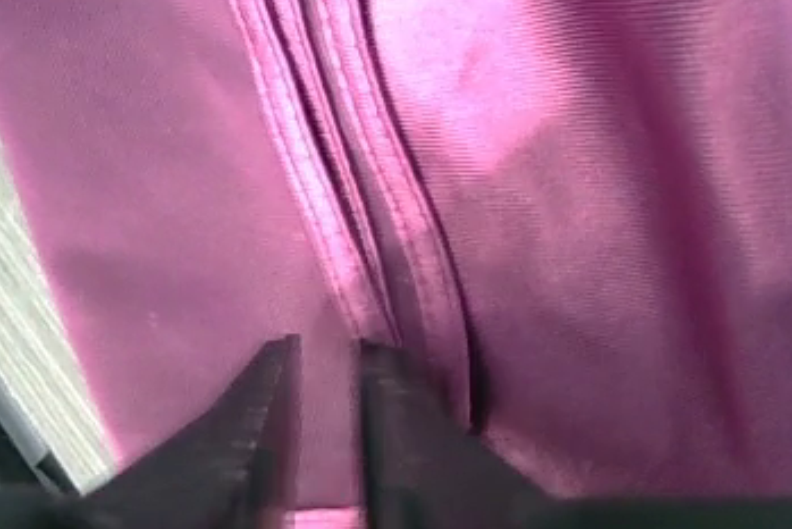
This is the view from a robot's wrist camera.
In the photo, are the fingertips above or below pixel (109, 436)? above
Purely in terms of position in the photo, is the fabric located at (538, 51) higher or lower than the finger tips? higher
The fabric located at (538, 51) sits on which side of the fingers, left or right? right
